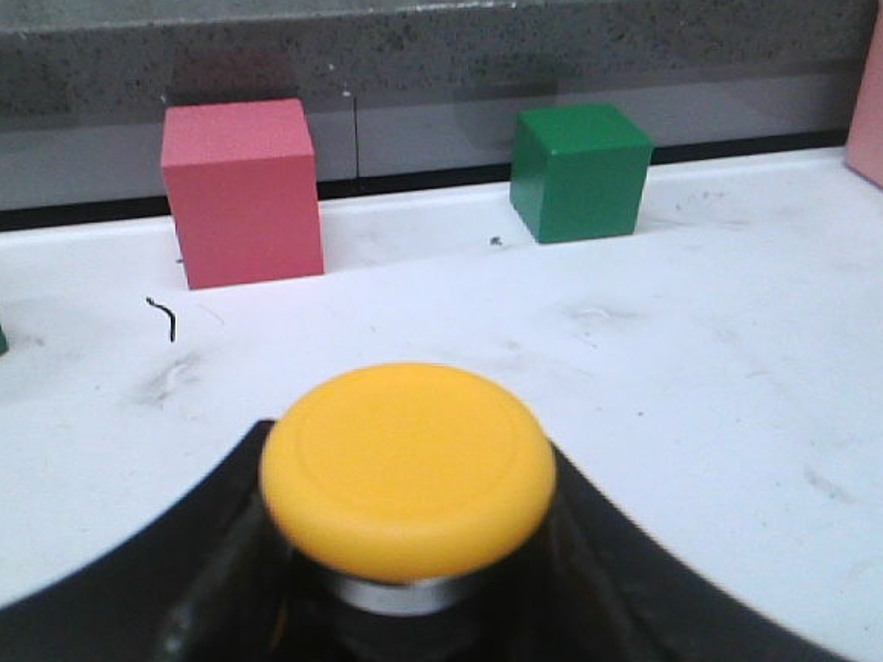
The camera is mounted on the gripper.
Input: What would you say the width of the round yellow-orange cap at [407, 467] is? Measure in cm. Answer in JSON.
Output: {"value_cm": 3.7}
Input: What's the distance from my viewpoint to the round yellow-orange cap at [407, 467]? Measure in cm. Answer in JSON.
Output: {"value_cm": 9.3}
